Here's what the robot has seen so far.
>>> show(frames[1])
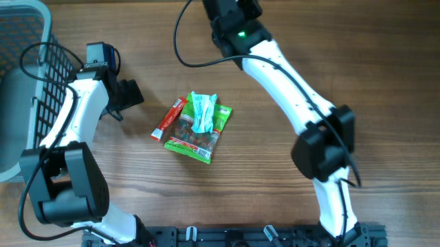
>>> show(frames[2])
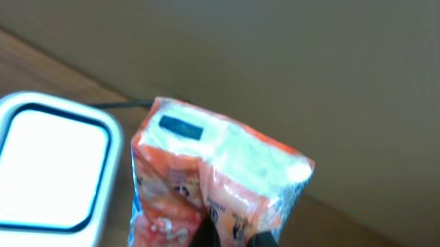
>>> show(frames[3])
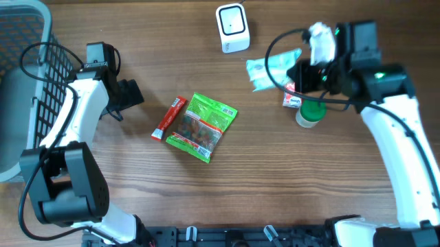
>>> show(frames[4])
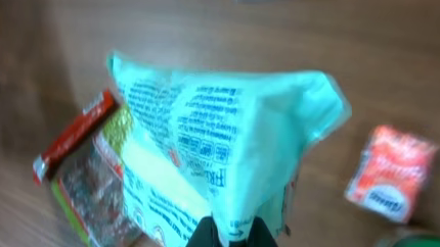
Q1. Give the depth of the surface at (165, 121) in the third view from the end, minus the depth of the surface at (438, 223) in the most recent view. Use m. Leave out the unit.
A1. -0.178

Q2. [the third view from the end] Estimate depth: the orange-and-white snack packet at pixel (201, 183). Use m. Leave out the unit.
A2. 0.097

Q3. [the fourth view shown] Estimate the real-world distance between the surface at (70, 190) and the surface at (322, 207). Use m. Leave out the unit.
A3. 0.292

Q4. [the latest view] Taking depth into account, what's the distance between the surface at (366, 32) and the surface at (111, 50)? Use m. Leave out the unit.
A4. 0.319

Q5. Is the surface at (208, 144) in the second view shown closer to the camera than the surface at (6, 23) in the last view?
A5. Yes

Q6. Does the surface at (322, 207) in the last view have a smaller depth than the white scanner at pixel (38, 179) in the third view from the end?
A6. No

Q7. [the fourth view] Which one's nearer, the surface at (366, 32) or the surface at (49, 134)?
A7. surface at (366, 32)

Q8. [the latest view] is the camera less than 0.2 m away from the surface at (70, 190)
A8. No

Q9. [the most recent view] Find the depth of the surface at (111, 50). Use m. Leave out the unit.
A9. 0.451

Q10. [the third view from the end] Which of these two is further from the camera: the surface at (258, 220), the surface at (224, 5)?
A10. surface at (224, 5)

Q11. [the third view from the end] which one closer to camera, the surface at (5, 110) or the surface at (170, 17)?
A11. surface at (5, 110)

